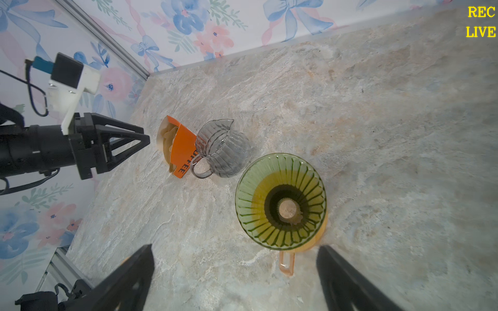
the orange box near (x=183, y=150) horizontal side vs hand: left
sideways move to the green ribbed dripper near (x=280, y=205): 7 cm to the right
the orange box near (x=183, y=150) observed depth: 42 cm
